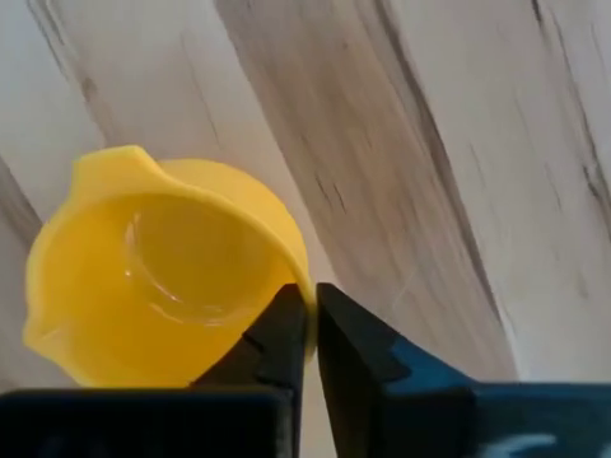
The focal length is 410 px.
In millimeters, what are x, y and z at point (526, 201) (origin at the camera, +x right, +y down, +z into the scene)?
(65, -8, 128)

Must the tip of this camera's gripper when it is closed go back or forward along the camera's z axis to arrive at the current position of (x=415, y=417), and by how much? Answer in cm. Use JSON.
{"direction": "back", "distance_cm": 6.0}

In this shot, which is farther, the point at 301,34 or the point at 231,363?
the point at 301,34

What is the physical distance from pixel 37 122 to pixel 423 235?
130 millimetres

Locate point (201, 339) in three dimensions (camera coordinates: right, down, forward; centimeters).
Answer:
(-3.4, 3.6, 13.3)

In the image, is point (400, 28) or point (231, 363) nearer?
point (231, 363)

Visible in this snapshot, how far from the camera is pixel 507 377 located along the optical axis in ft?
0.489

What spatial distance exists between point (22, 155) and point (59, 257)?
5.1cm

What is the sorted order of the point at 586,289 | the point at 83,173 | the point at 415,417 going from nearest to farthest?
the point at 415,417 < the point at 83,173 < the point at 586,289

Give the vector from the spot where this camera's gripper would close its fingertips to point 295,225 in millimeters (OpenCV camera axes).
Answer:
(-5, -20, 23)

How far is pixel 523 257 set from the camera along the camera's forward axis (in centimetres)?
13.4

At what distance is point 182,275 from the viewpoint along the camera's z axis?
0.136 m

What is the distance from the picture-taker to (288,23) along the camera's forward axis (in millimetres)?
115

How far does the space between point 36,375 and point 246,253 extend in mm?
114

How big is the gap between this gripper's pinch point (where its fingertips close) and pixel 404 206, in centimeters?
4.4

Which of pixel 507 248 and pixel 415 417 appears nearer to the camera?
pixel 415 417

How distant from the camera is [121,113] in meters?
0.125

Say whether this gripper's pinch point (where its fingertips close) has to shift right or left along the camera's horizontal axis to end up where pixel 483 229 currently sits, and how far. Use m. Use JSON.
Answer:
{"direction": "right", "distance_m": 0.052}

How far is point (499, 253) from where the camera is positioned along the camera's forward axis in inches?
5.27

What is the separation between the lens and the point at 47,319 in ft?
0.347

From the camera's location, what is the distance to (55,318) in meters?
0.108

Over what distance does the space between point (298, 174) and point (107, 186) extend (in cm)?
5.7

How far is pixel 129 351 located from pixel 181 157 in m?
0.062

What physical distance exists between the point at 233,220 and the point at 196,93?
40 millimetres

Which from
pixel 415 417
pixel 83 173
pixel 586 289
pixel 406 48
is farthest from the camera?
pixel 586 289

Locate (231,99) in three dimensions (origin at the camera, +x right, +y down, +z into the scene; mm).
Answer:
(-22, -39, 122)

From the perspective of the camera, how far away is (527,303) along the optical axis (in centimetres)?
13.9
